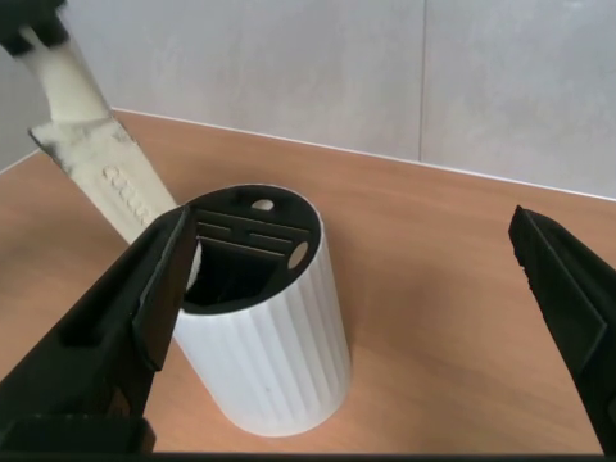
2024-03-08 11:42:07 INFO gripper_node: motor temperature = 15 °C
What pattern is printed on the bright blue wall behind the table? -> The wall is grey, not blue.
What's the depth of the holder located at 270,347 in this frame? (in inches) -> 12.3
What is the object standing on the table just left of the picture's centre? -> A white ribbed utensil holder
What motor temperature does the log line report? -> The log line reports a motor temperature of 15 °C.
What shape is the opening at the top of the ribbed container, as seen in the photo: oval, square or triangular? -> Oval
